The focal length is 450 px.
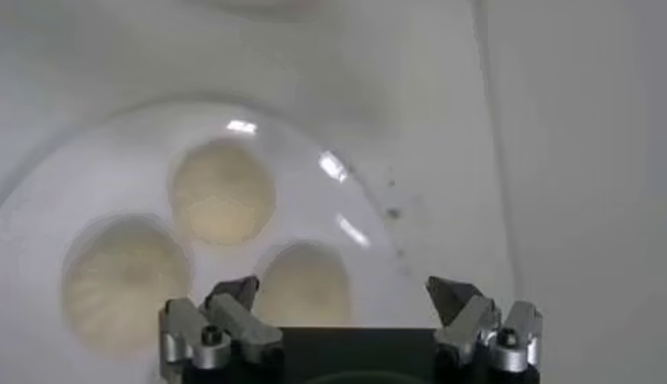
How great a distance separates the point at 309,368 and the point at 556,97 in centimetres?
44.4

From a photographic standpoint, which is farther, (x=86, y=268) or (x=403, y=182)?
(x=403, y=182)

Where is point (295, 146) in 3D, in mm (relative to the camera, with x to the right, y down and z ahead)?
(-31, -37, 369)

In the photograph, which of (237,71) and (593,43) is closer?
(237,71)

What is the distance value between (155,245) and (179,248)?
18mm

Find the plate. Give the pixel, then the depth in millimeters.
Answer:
(11, 208), 304 millimeters

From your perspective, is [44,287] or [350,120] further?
[350,120]

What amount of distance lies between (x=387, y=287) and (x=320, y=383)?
252mm

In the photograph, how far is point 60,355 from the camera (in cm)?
29.9

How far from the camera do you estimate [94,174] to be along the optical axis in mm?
314

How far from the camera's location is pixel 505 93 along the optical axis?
0.476 meters

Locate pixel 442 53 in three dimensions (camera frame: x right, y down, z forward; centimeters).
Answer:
(11.1, -14.1, 45.7)

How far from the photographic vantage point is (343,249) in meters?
0.379

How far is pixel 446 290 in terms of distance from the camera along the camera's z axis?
202 mm

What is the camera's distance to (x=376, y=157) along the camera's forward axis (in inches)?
15.97

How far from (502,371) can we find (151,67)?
1.074 feet

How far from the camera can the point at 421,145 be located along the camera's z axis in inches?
16.94

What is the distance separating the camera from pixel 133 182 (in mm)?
326
